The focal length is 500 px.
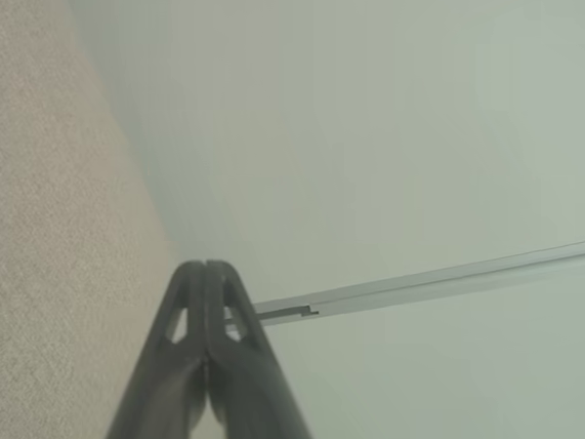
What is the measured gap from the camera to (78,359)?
0.852 feet

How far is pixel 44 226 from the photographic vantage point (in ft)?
0.84

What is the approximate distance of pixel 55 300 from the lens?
249 mm

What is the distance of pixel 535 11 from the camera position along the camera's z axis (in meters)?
0.56

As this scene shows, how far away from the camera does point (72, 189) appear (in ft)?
0.98

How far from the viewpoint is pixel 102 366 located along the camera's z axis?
0.935ft

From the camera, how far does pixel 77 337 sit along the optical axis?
0.861 feet
